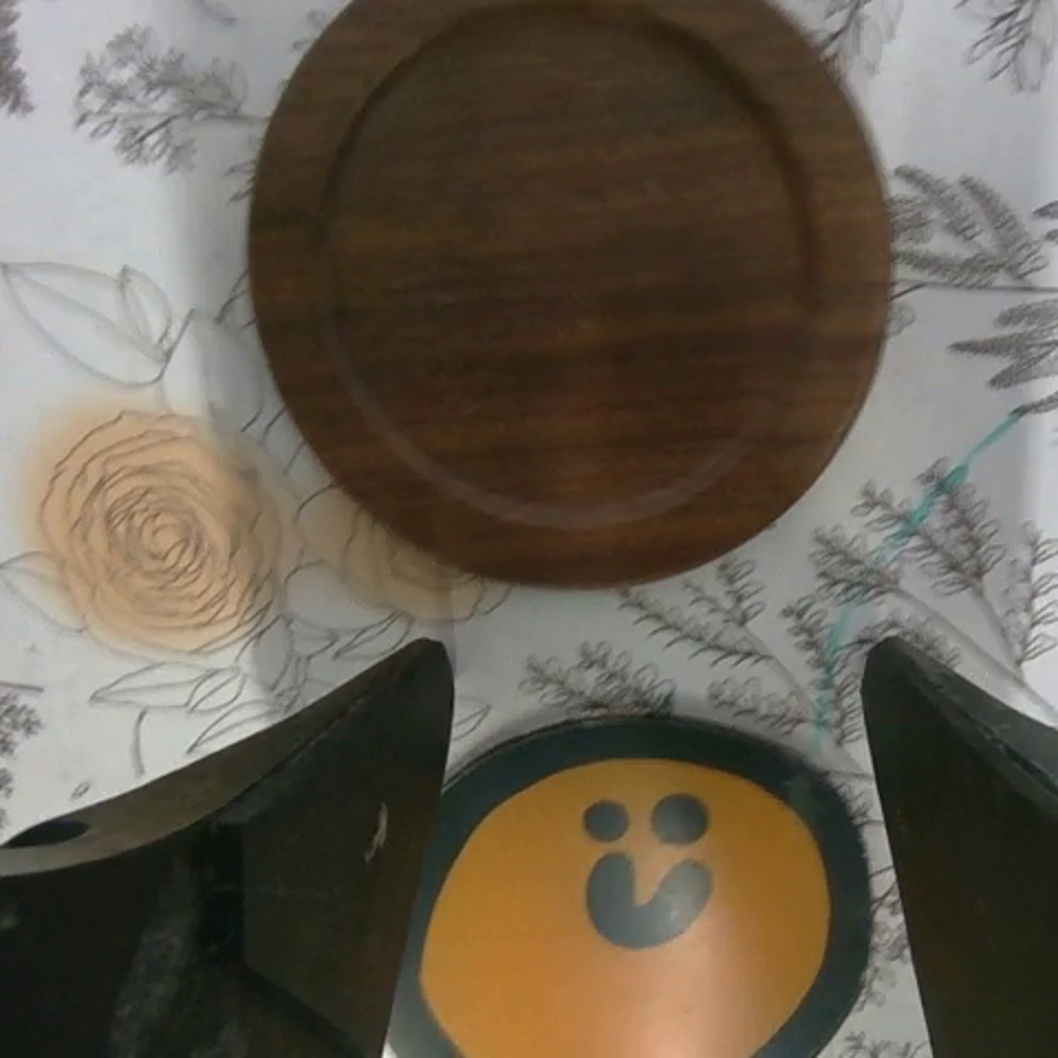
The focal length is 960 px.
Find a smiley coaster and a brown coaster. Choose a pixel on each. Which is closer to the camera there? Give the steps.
Smiley coaster: pixel (642, 913), depth: about 16.3 cm
Brown coaster: pixel (571, 241), depth: about 13.2 cm
Compare the depths: 13.2 < 16.3
Closer to the camera: brown coaster
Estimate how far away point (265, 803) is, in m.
0.083
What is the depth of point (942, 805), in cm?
10.7
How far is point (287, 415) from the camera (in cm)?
14.2
